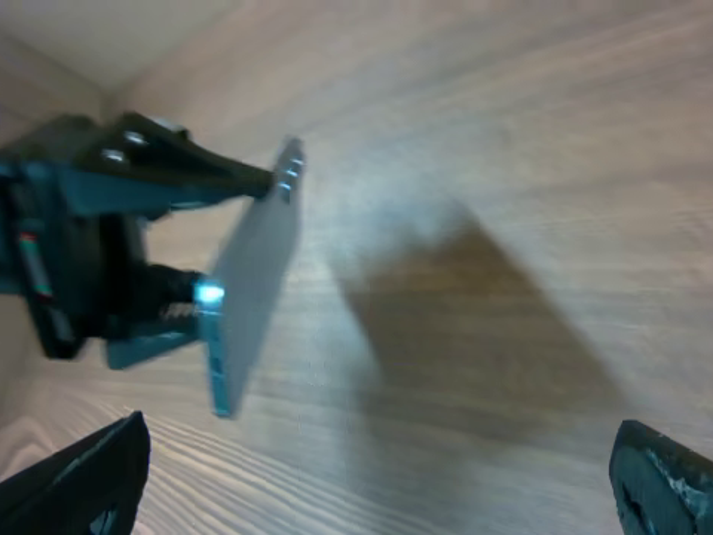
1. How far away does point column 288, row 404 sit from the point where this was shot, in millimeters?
Maybe 341mm.
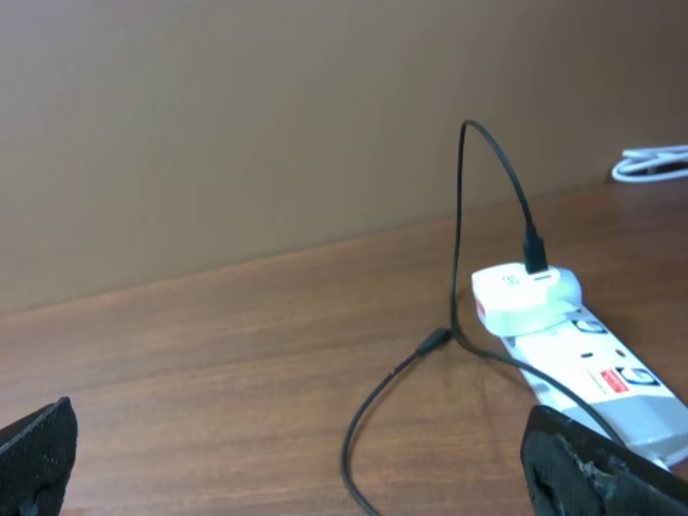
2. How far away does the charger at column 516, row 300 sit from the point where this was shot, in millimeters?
Maybe 340mm.
